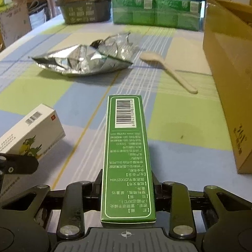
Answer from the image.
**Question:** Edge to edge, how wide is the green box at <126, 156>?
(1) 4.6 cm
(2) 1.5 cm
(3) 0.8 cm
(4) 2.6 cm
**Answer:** (4) 2.6 cm

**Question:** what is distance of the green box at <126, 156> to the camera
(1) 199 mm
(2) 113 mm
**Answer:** (2) 113 mm

